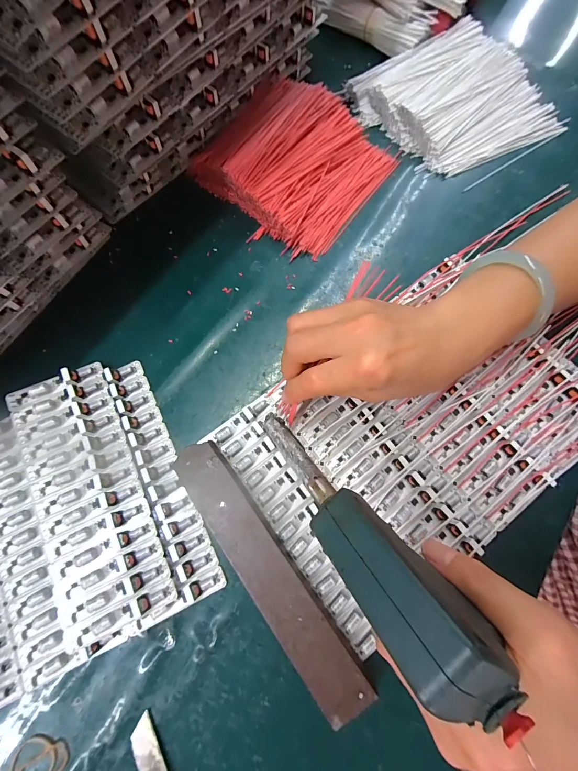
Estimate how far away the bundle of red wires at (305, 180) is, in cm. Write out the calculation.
Endpoints: (361, 125), (254, 238)
Physical size ≈ 15.5 cm
Size in pixels = √((361 − 254)² + (238 − 125)²) = 156 px
Focal length ≈ 330 px
Distance from the camera = focal length × physical size ÷ size in pixels = 330 × 15.5 ÷ 156 = 32.8 cm
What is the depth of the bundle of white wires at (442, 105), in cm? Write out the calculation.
Endpoints: (363, 125), (508, 46)
Physical size ≈ 17.7 cm
Size in pixels = √((508 − 363)² + (125 − 46)²) = 165 px
Distance from the camera = focal length × physical size ÷ size in pixels = 330 × 17.7 ÷ 165 = 35.4 cm
